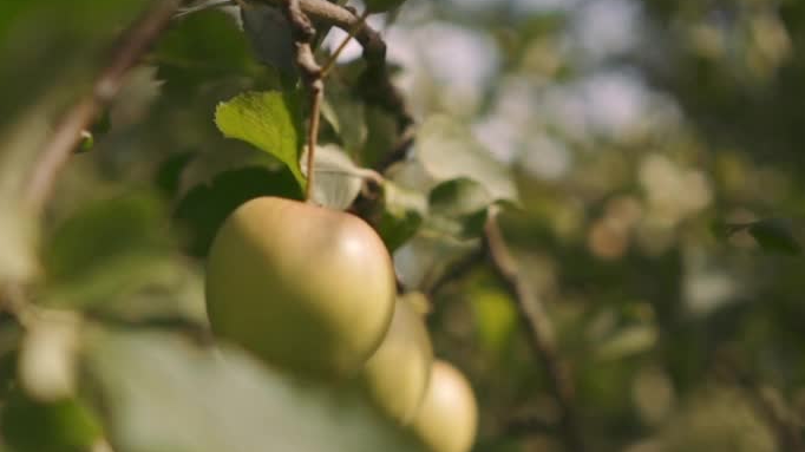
the green apple at (300, 286) width estimate - 5.7 centimetres.
the apple stem at (313, 129) width, estimated - 0.3 centimetres.
the apple stem at (313, 129) len - 3.8 centimetres.
viewer distance to the apple stem at (313, 129) - 43.1 centimetres.
